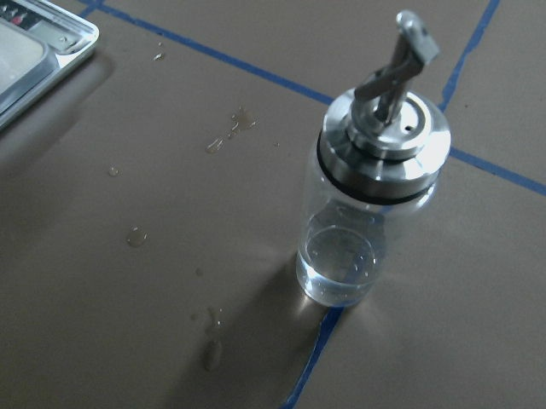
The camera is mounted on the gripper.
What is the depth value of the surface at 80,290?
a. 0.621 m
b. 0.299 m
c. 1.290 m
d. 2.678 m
b.
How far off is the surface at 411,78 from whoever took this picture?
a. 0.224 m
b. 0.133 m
b.
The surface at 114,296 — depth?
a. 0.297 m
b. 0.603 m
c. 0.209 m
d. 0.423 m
a.
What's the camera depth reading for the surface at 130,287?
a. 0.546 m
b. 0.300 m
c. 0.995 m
b.
